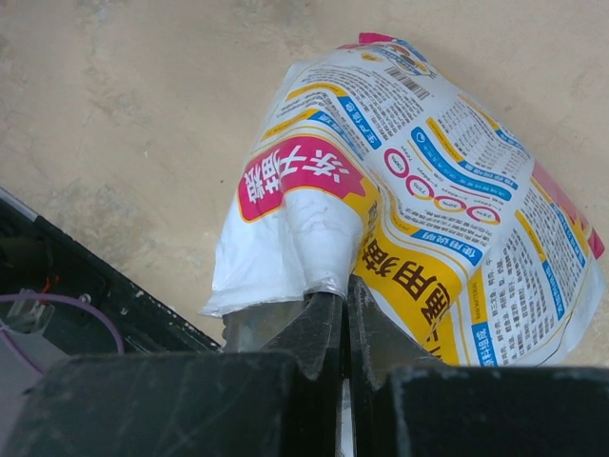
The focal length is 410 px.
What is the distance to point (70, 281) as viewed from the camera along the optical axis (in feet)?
1.762

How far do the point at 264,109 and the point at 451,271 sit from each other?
1.126 ft

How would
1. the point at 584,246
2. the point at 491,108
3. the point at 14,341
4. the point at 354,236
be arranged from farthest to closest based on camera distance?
the point at 14,341, the point at 491,108, the point at 584,246, the point at 354,236

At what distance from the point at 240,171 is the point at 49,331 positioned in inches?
12.82

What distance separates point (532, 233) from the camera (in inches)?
8.31

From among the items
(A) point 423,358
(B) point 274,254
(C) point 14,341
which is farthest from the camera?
(C) point 14,341

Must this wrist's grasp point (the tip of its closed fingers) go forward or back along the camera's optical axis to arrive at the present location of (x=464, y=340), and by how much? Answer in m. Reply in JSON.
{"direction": "forward", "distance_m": 0.042}

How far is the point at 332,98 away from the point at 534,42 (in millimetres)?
293

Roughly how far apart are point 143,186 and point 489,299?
43.3cm

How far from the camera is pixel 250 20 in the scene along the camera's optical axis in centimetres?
46.3

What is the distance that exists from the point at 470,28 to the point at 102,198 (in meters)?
0.460

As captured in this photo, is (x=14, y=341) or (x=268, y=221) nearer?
(x=268, y=221)

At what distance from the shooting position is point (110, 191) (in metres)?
0.525

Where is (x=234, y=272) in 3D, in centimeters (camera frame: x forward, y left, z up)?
(18.1, 2.9, -1.9)

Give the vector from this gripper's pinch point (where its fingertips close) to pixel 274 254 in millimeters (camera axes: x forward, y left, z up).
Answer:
(21, 26, 18)

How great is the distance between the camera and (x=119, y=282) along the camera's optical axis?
0.526 metres

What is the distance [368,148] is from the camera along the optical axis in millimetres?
192

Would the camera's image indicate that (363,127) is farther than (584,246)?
No

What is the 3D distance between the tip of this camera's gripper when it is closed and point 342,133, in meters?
0.080

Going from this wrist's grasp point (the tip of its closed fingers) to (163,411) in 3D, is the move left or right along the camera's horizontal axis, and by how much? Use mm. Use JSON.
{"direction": "left", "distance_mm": 25}

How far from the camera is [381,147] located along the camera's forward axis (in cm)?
19.7

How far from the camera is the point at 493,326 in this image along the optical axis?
195 millimetres

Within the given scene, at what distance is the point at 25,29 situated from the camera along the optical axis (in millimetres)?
548

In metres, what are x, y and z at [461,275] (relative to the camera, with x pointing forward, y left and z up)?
(0.175, -0.069, -0.021)

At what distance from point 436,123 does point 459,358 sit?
0.420 feet

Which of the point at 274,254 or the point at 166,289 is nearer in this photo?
the point at 274,254

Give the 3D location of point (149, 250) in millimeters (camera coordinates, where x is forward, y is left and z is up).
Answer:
(515, 183, -27)
